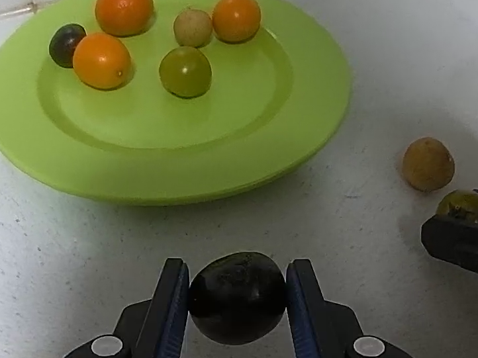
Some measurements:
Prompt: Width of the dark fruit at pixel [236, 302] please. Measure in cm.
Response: 2.9 centimeters

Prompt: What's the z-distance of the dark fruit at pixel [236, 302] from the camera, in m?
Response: 0.109 meters

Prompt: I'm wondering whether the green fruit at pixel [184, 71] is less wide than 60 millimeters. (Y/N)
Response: Y

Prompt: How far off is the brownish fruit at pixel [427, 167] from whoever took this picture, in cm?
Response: 18.9 centimeters

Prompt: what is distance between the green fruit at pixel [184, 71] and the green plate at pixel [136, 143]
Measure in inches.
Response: 1.9 inches

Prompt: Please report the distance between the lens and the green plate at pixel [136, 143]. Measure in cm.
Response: 19.9 centimeters

